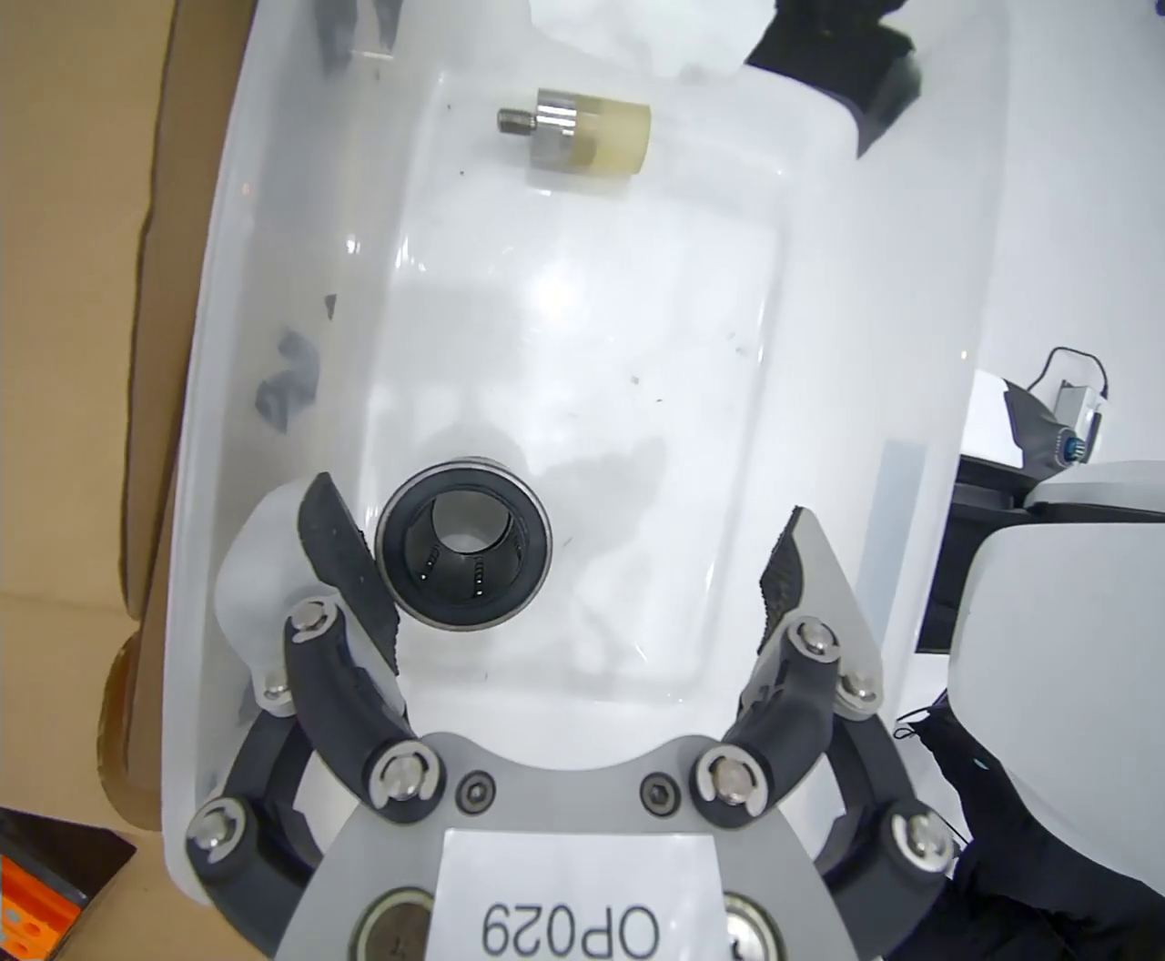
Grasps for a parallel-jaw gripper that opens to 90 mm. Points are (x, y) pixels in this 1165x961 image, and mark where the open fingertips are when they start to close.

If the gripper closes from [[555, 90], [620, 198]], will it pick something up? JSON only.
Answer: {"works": true}

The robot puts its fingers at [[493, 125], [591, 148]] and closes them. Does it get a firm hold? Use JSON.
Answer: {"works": false, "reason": "finger_hits_object"}

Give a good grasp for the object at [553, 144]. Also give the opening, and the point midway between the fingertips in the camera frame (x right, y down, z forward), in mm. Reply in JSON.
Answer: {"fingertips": [[576, 67], [576, 218]], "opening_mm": 66, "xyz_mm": [5, -149, 183]}

